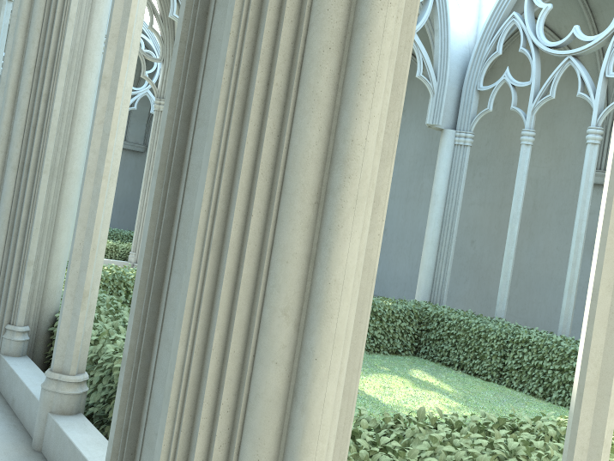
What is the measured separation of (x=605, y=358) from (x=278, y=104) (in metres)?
1.95

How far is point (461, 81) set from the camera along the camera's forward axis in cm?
1418

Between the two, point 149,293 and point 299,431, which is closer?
point 299,431

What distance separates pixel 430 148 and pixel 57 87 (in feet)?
54.1

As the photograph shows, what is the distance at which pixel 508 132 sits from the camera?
738 inches

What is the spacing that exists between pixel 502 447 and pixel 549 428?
26.2 inches

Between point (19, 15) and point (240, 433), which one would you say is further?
point (19, 15)

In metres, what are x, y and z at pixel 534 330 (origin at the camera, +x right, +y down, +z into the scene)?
(3.29, 1.45, 11.26)

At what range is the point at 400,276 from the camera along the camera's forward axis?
70.1 ft

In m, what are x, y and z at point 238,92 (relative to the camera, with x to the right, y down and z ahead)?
(-0.21, -0.42, 2.29)

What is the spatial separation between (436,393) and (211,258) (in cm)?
783

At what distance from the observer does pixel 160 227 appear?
2.65 m

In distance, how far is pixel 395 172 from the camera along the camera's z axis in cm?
2215

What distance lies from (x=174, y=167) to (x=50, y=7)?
11.6ft

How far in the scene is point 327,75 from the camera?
225cm

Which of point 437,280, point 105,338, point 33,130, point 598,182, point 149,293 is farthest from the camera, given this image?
point 598,182

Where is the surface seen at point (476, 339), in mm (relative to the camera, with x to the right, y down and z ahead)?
(2556, 1644, 11706)

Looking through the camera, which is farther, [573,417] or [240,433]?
[573,417]

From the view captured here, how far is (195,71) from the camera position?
8.70ft

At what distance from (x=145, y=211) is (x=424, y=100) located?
940 centimetres

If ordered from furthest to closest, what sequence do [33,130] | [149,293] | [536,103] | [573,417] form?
[536,103]
[33,130]
[573,417]
[149,293]

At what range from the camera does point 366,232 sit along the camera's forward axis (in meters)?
2.39

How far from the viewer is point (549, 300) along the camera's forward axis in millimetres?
17122
